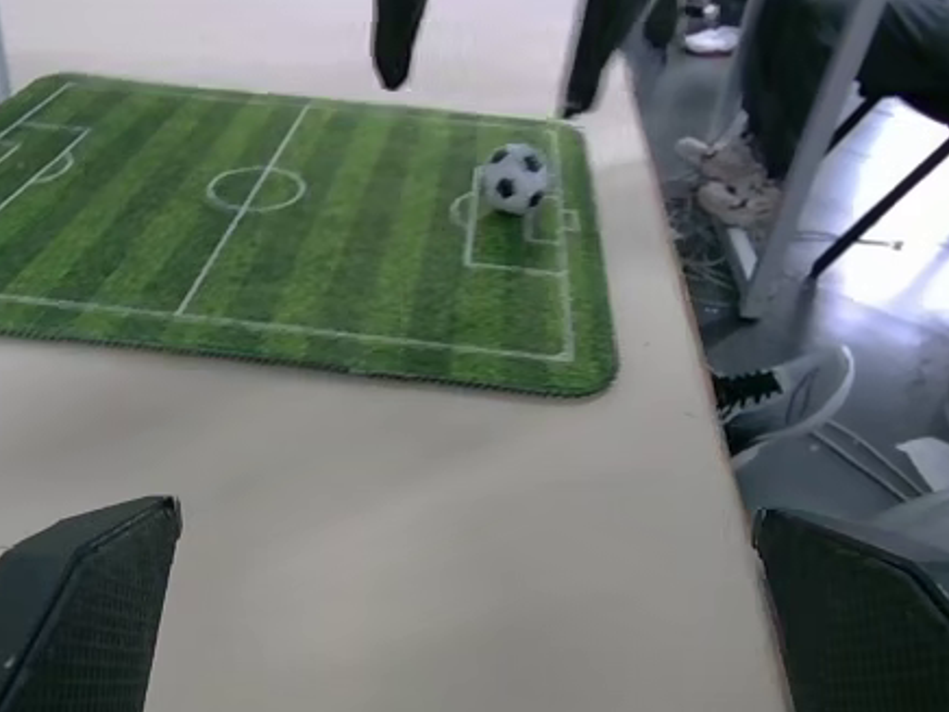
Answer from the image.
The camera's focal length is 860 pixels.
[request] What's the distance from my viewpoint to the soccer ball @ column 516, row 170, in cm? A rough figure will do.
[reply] Measured from the camera, the soccer ball @ column 516, row 170 is 27cm away.
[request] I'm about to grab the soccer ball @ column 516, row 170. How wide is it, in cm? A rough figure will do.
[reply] Width-wise, the soccer ball @ column 516, row 170 comes in at 2cm.
